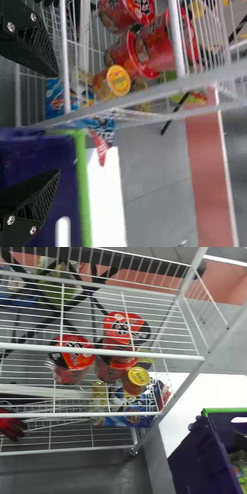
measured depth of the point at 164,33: 0.419 metres
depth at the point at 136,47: 0.489 metres
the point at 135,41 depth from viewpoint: 0.493 metres
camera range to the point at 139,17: 0.515 metres
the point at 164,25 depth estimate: 0.420 metres
